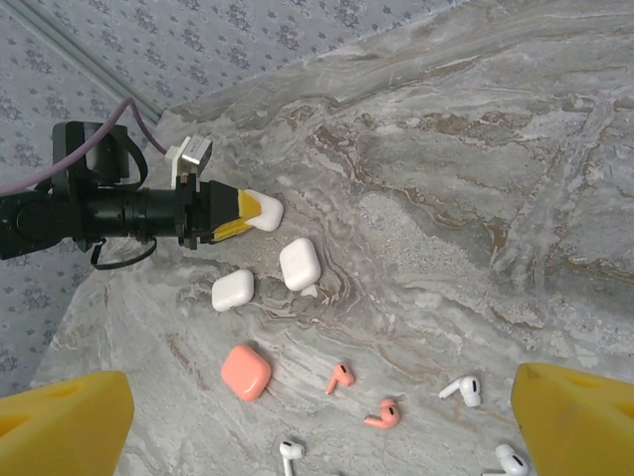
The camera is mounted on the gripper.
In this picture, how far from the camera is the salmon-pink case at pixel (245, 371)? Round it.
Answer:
About 16 in.
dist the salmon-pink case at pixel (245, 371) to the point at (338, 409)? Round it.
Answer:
Close to 4 in.
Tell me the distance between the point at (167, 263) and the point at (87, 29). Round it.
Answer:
Close to 20 in.
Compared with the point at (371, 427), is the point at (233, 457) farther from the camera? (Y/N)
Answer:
Y
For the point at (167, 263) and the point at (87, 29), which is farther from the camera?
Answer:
It's the point at (87, 29).
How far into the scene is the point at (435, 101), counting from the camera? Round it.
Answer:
Estimated at 18 in.
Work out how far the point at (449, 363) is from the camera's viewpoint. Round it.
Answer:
The depth is 13 in.
